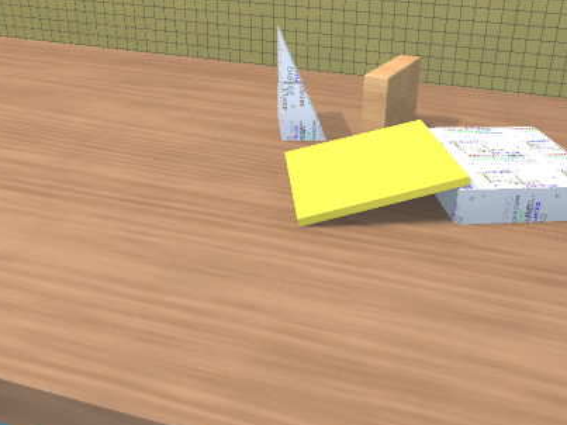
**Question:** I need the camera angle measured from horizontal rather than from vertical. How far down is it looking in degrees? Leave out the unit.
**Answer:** 27

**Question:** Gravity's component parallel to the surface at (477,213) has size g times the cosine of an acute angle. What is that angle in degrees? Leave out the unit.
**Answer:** 0

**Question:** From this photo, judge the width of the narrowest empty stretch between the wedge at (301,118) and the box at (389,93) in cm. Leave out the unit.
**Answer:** 3.1

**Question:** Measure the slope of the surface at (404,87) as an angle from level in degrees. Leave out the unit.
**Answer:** 90

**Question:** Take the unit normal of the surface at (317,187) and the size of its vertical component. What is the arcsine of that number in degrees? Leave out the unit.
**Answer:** 76

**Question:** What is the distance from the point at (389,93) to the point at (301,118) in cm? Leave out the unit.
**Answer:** 7.8

